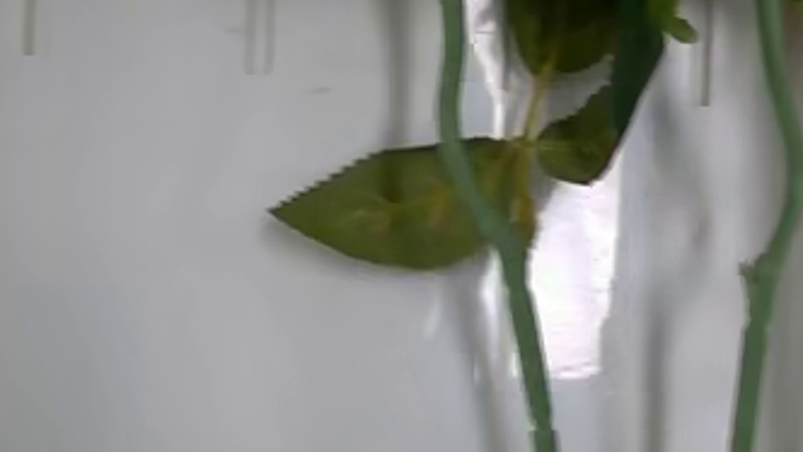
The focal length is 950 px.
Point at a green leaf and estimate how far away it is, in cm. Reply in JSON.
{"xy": [586, 143], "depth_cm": 21.1}
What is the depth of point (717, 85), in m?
0.240
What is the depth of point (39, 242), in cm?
20.5
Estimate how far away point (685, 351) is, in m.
0.235
